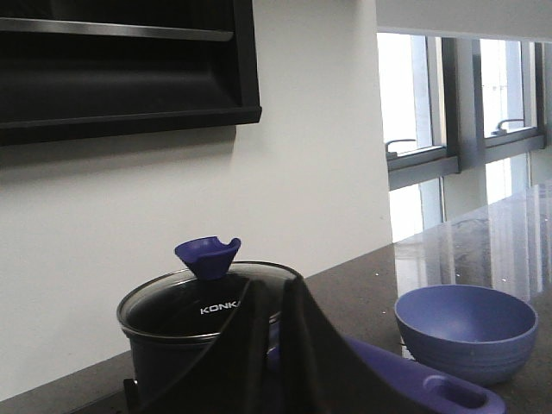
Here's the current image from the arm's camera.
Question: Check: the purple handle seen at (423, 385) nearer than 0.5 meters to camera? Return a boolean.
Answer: true

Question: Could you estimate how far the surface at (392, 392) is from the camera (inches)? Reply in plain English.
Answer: The surface at (392, 392) sits 2.6 inches from the camera.

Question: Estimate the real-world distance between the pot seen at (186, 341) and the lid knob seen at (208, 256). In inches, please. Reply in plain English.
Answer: The 3D distance between the pot seen at (186, 341) and the lid knob seen at (208, 256) comes to 3.2 inches.

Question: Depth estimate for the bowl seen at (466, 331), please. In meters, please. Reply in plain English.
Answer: The range from the camera to the bowl seen at (466, 331) is 0.522 meters.

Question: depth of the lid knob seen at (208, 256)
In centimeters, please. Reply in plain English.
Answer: The distance from the camera to the lid knob seen at (208, 256) is 38.0 centimeters.

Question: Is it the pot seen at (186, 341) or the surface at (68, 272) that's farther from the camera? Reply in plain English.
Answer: Given the pot seen at (186, 341) and the surface at (68, 272), the farther one from the lens is the surface at (68, 272).

